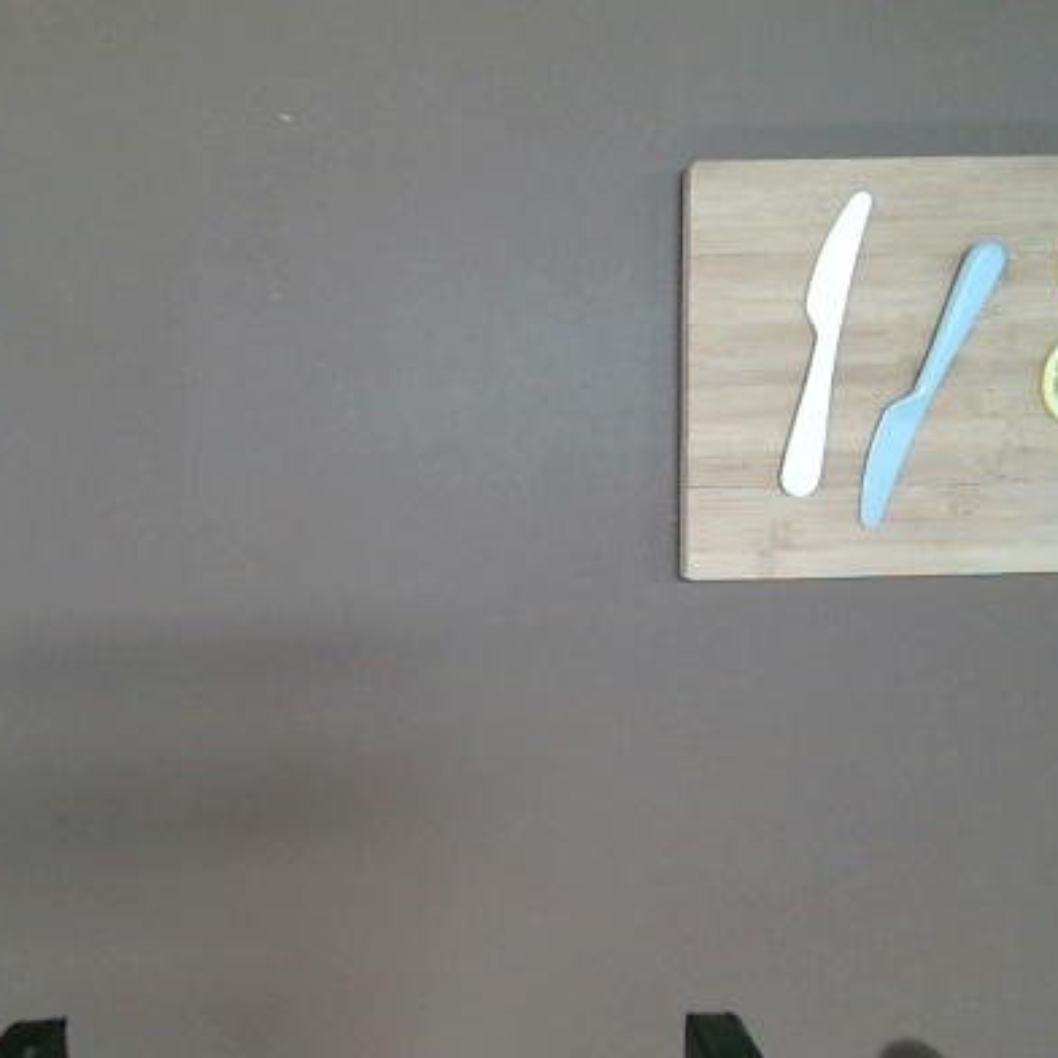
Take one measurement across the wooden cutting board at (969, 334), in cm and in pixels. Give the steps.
Real size ~ 23.9 cm
Opposite edges: (968, 157), (972, 570)
Size in the image = sqrt((972 - 968)**2 + (570 - 157)**2) = 413 px
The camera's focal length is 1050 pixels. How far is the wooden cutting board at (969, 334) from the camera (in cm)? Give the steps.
Depth = focal length * real size / size in the image = 1050 * 23.9 / 413 = 60.8 cm
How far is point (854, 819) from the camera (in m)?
0.666
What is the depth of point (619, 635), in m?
0.644
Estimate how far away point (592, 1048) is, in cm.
68.6
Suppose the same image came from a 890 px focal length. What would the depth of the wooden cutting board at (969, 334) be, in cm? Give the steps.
Depth = focal length * real size / size in the image = 890 * 23.9 / 413 = 51.5 cm
